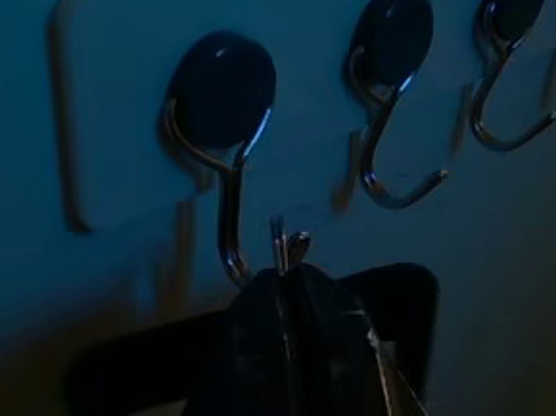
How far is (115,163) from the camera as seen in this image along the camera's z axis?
0.392ft

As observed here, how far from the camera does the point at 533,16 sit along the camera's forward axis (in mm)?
179

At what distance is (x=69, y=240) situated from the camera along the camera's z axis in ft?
0.401

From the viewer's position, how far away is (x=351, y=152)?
6.47 inches

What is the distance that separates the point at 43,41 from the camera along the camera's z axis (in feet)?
0.343

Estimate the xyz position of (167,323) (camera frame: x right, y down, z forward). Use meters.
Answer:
(-0.021, 0.022, 0.146)

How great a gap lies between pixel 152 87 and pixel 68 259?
0.031 m

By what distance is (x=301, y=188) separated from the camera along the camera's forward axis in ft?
0.516

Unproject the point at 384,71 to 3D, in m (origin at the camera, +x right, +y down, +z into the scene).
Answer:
(0.020, -0.026, 0.149)

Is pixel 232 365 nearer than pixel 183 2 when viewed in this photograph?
Yes

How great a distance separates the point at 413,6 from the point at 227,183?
5.1 centimetres

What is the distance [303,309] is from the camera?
0.098 meters

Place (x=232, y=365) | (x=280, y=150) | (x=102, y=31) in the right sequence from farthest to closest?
(x=280, y=150)
(x=102, y=31)
(x=232, y=365)

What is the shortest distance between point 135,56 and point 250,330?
4.7 cm

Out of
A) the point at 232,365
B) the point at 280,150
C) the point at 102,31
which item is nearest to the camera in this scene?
the point at 232,365

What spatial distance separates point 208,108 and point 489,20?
79 mm

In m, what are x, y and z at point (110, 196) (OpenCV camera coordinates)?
(-0.027, -0.002, 0.122)

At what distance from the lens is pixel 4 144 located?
0.351 feet

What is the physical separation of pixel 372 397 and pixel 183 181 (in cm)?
6.1

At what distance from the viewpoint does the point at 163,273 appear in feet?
0.459

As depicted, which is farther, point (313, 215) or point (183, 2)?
point (313, 215)

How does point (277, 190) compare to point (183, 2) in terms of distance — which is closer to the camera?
point (183, 2)

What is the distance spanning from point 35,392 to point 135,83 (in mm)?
56
